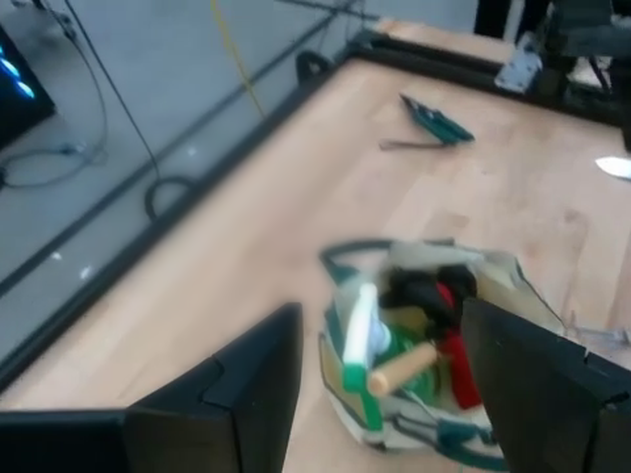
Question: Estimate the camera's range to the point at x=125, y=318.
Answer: Roughly 52.3 cm

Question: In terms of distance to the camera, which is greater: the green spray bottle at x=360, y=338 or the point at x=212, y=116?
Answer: The point at x=212, y=116

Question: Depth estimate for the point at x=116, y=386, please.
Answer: Roughly 46.9 cm

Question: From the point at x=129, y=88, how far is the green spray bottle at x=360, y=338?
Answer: Roughly 270.6 cm

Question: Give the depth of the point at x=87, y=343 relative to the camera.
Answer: Roughly 50.7 cm

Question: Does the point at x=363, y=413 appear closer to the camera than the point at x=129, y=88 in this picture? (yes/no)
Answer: Yes

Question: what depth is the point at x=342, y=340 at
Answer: Roughly 32.8 cm

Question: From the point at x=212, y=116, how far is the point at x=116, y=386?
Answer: Roughly 203.3 cm

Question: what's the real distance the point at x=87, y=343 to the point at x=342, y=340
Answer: Roughly 34.1 cm

